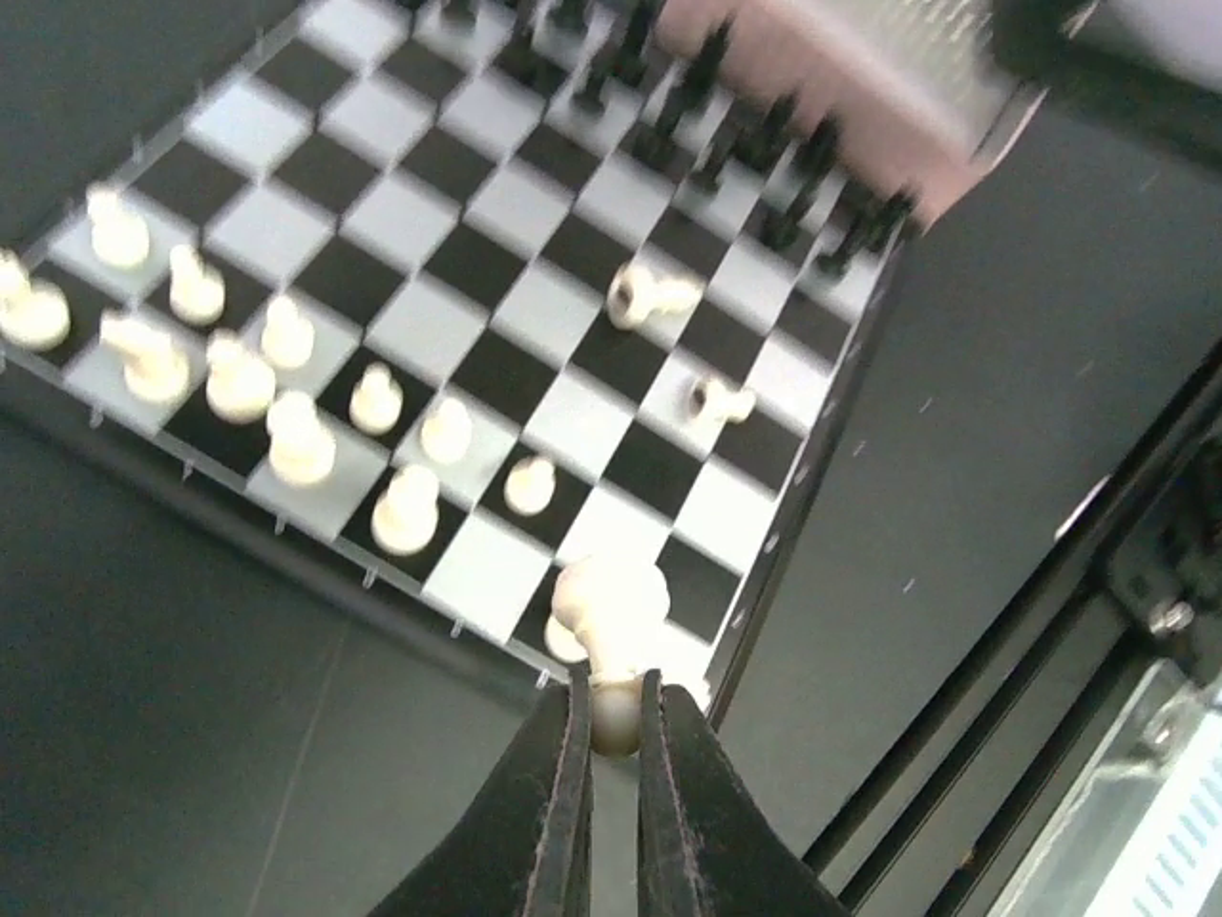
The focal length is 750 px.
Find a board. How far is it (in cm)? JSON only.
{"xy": [447, 214], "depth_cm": 27.8}
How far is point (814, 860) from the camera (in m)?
0.261
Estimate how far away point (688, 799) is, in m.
0.062
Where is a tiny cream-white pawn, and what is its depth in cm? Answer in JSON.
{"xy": [375, 405], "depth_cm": 24.1}
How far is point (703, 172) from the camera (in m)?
0.309
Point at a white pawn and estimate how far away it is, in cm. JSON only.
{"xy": [121, 230], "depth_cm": 23.2}
